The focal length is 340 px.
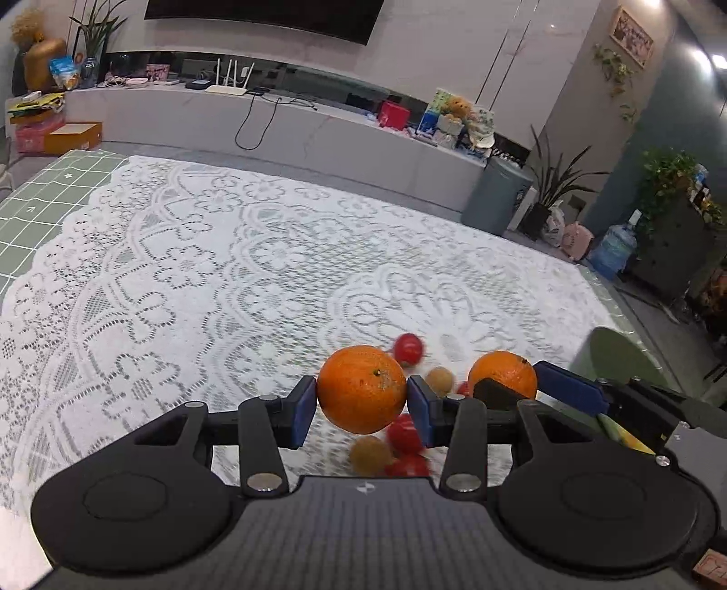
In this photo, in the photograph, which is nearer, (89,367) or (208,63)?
(89,367)

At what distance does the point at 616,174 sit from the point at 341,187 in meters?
2.071

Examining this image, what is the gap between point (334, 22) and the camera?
122.2 centimetres

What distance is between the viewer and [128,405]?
0.590ft

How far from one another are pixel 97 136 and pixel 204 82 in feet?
2.146

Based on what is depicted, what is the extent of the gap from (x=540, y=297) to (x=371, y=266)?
287 mm

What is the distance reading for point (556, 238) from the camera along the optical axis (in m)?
2.007

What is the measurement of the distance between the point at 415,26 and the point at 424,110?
513 mm

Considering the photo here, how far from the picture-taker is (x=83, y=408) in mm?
161

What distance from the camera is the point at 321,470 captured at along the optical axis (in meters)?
0.200

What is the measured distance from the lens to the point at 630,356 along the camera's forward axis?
1.037 feet

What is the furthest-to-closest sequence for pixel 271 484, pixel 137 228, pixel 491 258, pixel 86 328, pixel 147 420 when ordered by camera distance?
pixel 491 258 → pixel 137 228 → pixel 86 328 → pixel 147 420 → pixel 271 484

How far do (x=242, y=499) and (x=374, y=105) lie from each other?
1.969m

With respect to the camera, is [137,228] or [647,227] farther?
[647,227]

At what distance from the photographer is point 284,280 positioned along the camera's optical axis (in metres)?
0.324

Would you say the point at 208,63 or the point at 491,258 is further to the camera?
the point at 208,63

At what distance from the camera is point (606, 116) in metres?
1.617

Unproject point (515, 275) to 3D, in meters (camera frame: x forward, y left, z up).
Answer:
(0.510, -0.243, 0.044)

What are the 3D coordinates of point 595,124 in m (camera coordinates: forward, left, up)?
(1.667, -1.565, 1.211)

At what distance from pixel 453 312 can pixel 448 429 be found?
0.284 m

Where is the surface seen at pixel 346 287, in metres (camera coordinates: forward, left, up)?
(0.347, 0.019, 0.015)

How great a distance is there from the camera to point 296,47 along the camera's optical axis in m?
1.350

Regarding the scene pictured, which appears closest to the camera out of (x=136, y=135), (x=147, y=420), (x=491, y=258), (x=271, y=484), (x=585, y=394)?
(x=271, y=484)
